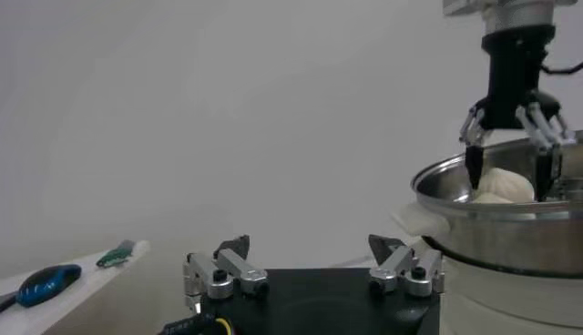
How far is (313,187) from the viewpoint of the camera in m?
0.670

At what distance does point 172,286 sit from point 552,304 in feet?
2.221

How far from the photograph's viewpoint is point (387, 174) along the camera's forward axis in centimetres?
67.7

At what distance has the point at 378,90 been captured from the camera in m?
0.644

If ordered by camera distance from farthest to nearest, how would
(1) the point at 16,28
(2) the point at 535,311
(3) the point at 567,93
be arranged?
(3) the point at 567,93 > (1) the point at 16,28 > (2) the point at 535,311

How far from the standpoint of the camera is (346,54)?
62.8 cm

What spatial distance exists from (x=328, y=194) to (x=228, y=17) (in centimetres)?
42.5

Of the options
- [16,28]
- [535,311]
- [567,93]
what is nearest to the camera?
[535,311]

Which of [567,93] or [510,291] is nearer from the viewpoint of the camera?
[510,291]

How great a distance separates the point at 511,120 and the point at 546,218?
0.140 m

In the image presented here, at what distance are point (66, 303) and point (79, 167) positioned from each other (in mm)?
315

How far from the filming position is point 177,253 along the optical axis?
671mm

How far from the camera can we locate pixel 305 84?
632 millimetres

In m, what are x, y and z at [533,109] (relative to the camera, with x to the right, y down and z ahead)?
(0.261, -0.066, 0.323)

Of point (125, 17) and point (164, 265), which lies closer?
point (125, 17)

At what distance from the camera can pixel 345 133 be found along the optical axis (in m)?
0.655

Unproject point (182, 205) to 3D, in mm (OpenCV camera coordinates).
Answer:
(-244, 76, 654)

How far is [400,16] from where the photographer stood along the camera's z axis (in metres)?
0.623

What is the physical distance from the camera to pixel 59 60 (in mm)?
589

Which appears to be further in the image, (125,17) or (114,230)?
(114,230)

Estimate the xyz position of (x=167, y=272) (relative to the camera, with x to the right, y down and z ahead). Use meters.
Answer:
(-0.290, 0.233, 0.678)

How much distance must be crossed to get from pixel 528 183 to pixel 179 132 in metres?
0.622

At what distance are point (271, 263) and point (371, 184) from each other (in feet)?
0.961
